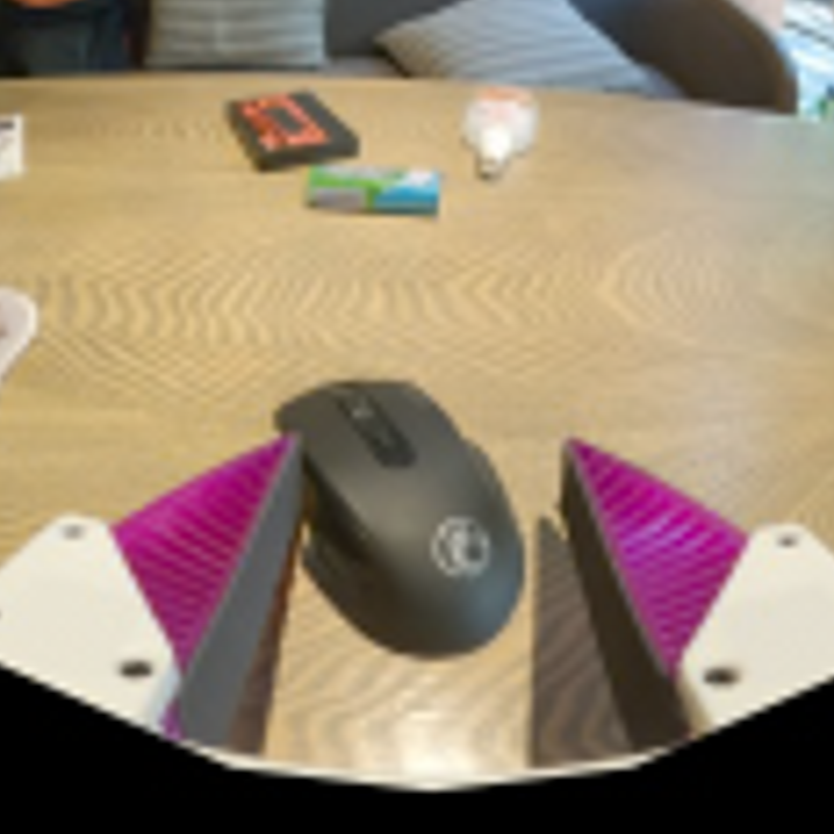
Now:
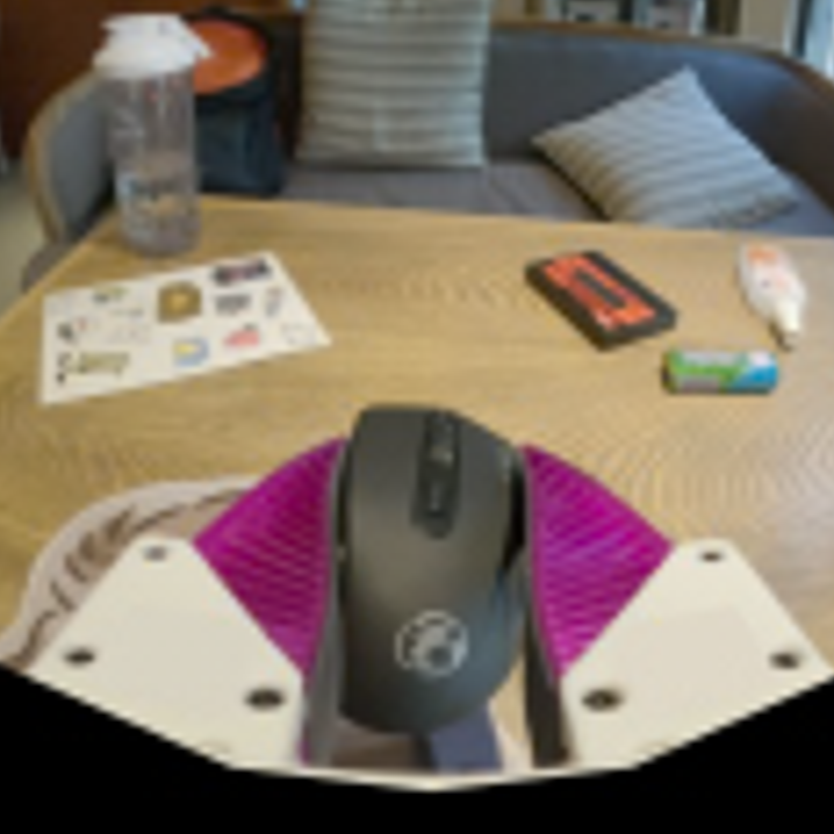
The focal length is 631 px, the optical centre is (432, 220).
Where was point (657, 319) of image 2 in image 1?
[333, 145]
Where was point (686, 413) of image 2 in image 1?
[319, 225]
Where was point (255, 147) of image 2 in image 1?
[97, 53]
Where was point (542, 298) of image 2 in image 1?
[231, 131]
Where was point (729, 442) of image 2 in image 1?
[352, 252]
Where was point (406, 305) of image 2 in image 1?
[104, 143]
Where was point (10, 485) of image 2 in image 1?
out of view
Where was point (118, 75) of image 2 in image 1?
out of view
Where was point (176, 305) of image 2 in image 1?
out of view
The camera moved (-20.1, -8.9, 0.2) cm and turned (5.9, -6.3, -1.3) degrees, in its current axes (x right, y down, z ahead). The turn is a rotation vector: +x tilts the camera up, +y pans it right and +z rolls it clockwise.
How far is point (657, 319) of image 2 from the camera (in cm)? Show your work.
Same point in image 1: (333, 145)
Lens distortion: too large to triangulate
Depth by eye ≈ 47.0 cm
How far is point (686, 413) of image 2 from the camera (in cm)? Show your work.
Same point in image 1: (319, 225)
Lens distortion: too large to triangulate
Depth by eye ≈ 39.1 cm
